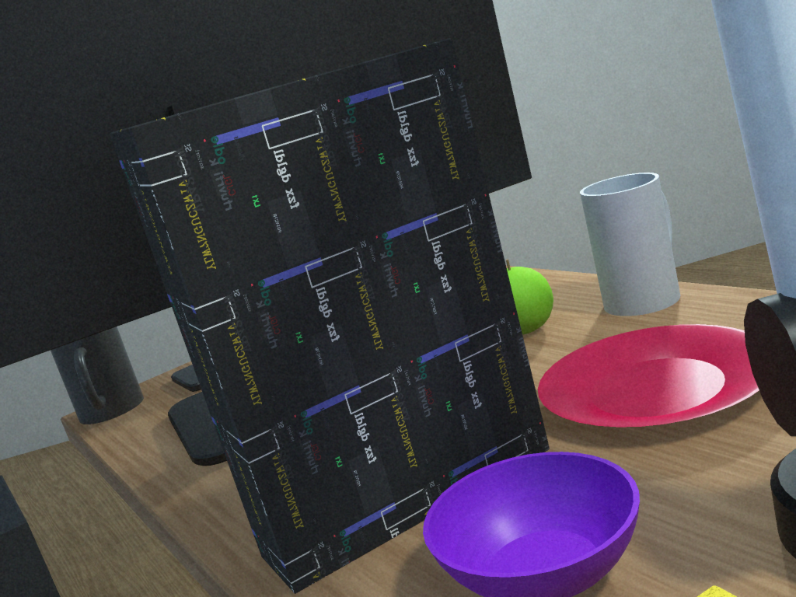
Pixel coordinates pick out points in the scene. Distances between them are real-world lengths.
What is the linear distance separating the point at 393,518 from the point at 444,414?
6.9 cm

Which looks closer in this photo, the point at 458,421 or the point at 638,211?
the point at 458,421

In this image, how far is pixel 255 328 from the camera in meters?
0.45

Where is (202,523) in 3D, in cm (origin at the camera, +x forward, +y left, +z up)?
(59.2, 13.8, -15.9)

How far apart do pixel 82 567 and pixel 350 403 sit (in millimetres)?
2012

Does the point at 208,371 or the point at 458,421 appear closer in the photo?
the point at 208,371

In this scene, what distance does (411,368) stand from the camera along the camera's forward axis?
50.0cm

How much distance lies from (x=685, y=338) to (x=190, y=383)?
49.8 centimetres

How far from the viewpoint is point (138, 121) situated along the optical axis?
691 millimetres

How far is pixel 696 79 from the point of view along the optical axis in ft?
10.01

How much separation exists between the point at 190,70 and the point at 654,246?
424 millimetres

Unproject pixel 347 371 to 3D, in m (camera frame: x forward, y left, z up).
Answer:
(0.479, 0.029, -0.042)

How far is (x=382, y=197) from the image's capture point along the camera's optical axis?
1.565 ft

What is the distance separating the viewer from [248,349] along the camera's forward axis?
0.45 meters

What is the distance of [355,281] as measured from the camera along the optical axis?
1.558 ft

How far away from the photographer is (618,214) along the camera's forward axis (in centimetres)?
72.2

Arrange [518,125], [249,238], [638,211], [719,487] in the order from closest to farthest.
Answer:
[249,238] < [719,487] < [638,211] < [518,125]
